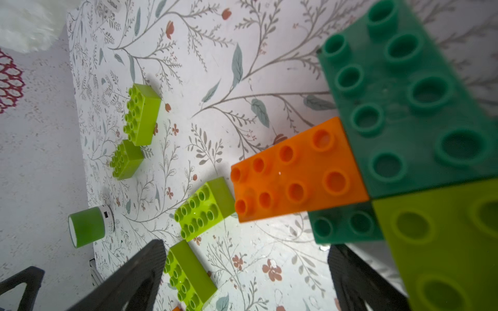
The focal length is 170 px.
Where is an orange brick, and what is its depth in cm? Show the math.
Pixel: (303, 175)
Endpoints: (235, 202), (353, 158)
Size in pixels = √((353 - 235)² + (202 - 158)²) = 126 px
True size ≈ 5.9 cm
Depth = focal length × true size / size in pixels = 170 × 5.9 / 126 = 8.0 cm
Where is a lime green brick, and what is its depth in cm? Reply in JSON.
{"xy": [438, 225], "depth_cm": 4.5}
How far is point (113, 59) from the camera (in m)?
0.277
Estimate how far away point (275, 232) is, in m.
0.132
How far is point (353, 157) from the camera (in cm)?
6.3
